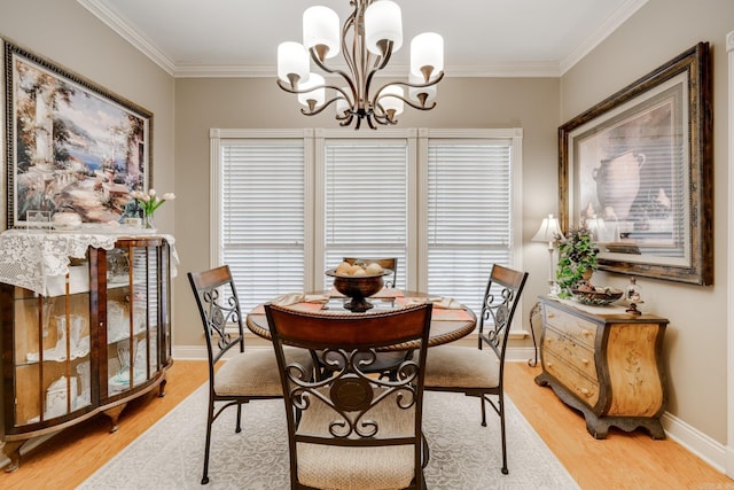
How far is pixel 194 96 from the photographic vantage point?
10.8 feet

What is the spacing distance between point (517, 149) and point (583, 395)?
2.16 m

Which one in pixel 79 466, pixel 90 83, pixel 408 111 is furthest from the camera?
pixel 408 111

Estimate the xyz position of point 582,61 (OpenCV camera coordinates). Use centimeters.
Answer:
(188, -160, 295)

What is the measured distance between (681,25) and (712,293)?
5.16 ft

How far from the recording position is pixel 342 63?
10.5 ft

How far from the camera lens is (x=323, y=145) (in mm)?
3258

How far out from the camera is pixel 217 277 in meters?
2.00

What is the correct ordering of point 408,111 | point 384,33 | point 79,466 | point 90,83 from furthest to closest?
point 408,111, point 90,83, point 79,466, point 384,33

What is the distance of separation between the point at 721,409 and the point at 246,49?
13.5 feet

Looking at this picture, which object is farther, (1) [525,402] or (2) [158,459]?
(1) [525,402]

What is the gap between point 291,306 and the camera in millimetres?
1877

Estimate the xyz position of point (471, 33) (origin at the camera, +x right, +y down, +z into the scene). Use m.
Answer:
(0.86, -1.73, 2.77)

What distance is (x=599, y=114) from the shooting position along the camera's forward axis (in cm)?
267

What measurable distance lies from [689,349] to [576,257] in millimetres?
840

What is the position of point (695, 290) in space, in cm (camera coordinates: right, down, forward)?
(187, 26, 192)

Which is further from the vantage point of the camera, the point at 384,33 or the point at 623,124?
the point at 623,124

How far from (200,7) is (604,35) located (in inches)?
121

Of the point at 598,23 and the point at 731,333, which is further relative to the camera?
the point at 598,23

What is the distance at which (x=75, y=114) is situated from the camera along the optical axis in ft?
7.33

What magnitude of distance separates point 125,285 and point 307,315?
1.83 m

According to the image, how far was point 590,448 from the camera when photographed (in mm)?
1954

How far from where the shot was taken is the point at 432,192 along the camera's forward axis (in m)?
3.28
